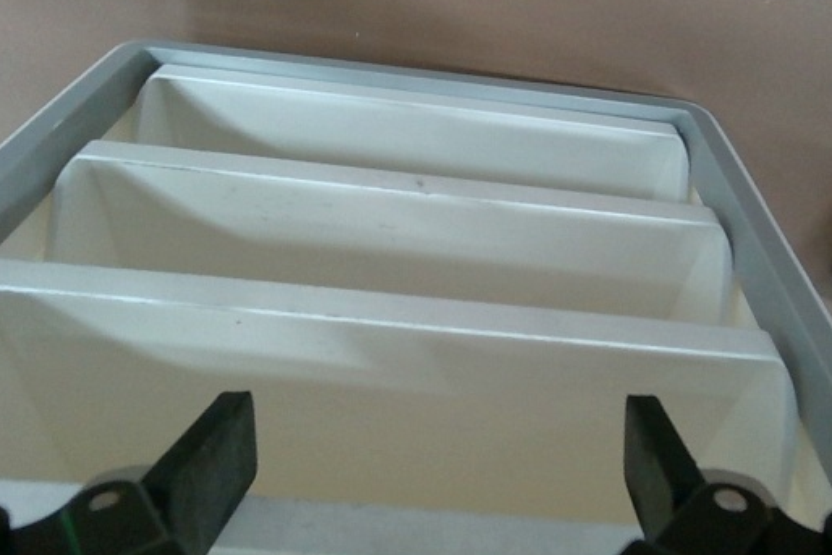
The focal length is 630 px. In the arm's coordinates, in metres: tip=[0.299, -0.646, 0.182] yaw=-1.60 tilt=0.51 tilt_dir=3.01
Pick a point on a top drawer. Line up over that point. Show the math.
Top drawer: pixel (445, 536)
Going straight down, the gripper lands at: (441, 430)
Offset right in the image ≈ 0.003 m
Offset up in the image ≈ -0.002 m
Image right, in the arm's axes = (cos(yaw), sin(yaw)) = (cos(-1.60), sin(-1.60)) = (-0.029, -1.000)
Image up, in the arm's axes = (-sin(yaw), cos(yaw)) = (1.000, -0.029)
Move = offset right × image right + offset up × image up = 0.003 × (-0.029, -1.000) + (-0.002) × (1.000, -0.029) = (-0.002, -0.003) m
Goal = tip + move = (0.299, -0.646) + (-0.002, -0.003) = (0.297, -0.649) m
Length of the move = √((-0.002)² + (-0.003)²) = 0.004 m
Already lined up (within 0.02 m)? 0.004 < 0.02, so yes
